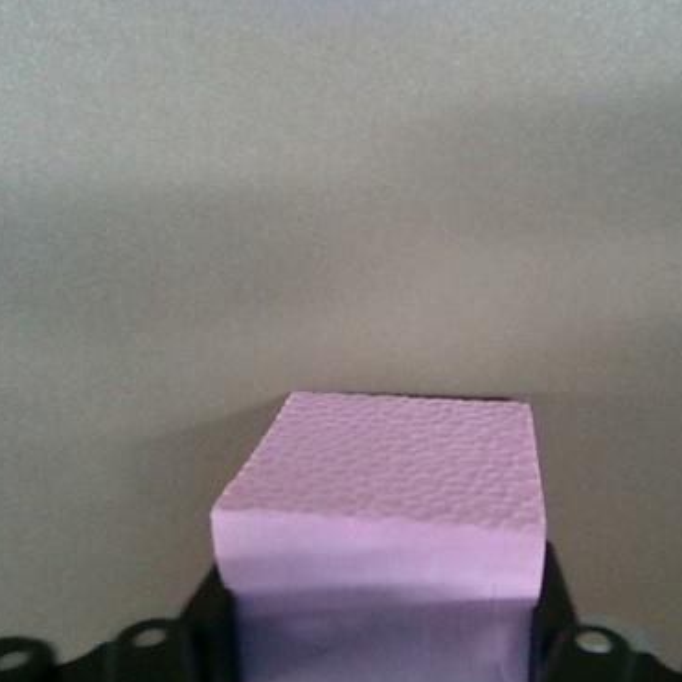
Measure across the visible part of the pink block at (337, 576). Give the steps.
True size ≈ 5.6 cm
Edge pixels: (223, 576), (539, 576)
Size in the image = 539 - 223 = 316 px
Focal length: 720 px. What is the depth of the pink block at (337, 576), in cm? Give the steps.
Distance = focal length · true size / size in the image = 720 · 5.6 / 316 = 12.8 cm
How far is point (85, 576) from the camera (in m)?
0.187
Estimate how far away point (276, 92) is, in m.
0.152
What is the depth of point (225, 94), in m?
0.152
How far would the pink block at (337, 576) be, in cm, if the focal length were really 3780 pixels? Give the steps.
Distance = focal length · true size / size in the image = 3780 · 5.6 / 316 = 67.0 cm
